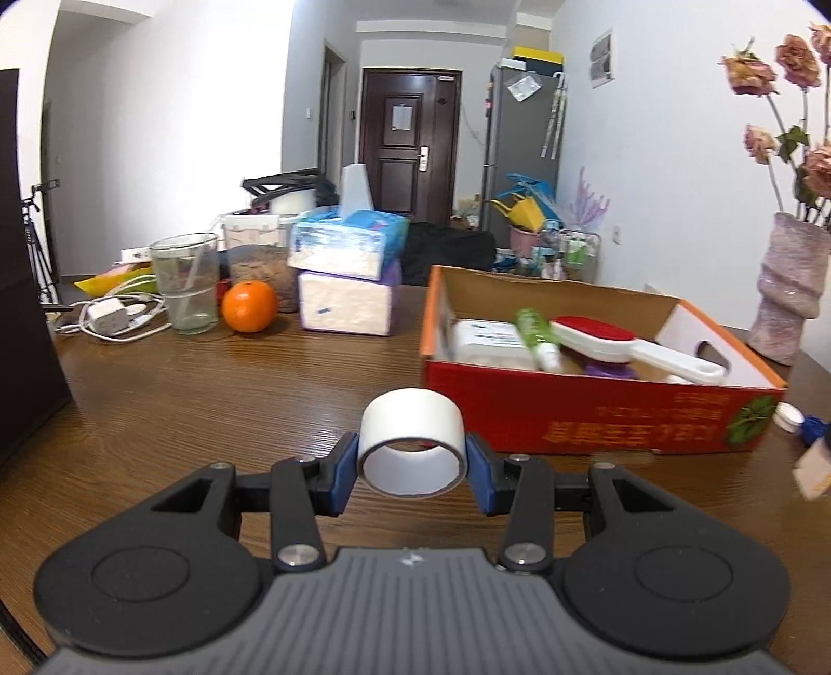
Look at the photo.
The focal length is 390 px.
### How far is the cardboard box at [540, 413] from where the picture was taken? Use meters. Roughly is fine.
Around 0.24 m

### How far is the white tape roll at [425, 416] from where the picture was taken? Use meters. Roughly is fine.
Around 0.14 m

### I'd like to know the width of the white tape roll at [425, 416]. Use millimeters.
Around 37 mm

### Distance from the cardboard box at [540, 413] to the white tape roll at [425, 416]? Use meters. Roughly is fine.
Around 0.13 m

